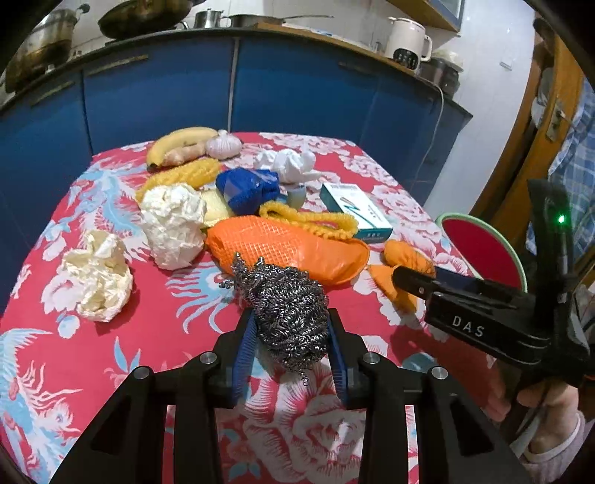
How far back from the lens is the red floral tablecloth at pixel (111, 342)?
Around 0.117m.
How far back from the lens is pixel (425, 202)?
Around 1.294m.
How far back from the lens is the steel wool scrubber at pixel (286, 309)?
Around 0.109m.
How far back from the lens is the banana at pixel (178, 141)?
Around 0.303m.
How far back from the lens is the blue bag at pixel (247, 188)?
Around 0.174m.
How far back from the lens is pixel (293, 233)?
Around 0.170m.
